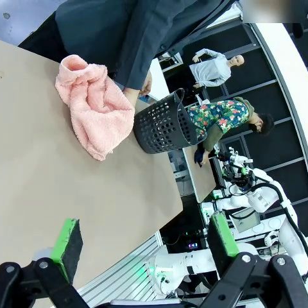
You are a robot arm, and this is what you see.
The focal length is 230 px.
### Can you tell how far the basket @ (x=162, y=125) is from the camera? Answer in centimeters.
87.8 cm

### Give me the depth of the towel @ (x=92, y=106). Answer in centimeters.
64.5 cm

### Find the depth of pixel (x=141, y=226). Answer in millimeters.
770 mm

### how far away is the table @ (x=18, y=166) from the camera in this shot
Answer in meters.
0.405 m

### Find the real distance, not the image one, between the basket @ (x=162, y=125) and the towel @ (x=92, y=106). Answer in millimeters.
316 mm

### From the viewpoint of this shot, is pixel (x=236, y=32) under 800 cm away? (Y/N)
Y

